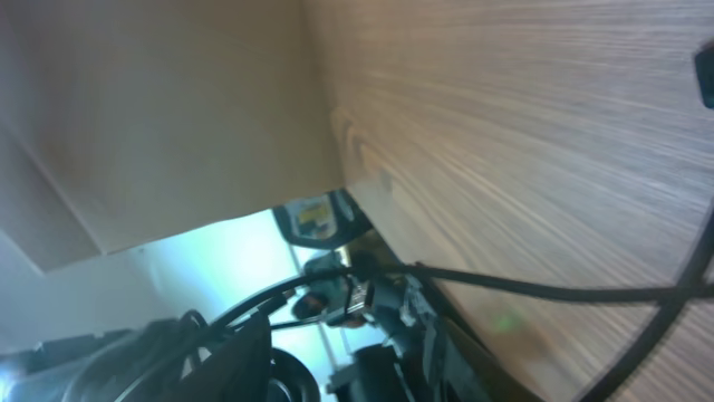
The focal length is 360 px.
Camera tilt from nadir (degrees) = 79
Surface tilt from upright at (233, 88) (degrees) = 4
